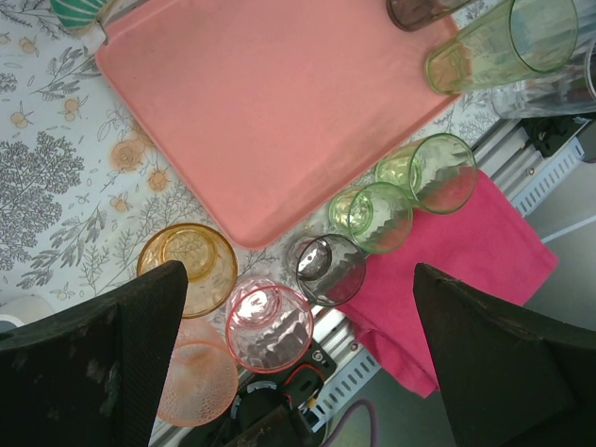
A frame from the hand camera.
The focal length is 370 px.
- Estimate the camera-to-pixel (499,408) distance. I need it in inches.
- 3.3 inches
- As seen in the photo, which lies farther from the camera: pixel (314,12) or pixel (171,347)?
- pixel (314,12)
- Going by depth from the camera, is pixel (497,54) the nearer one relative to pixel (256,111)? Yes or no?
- yes
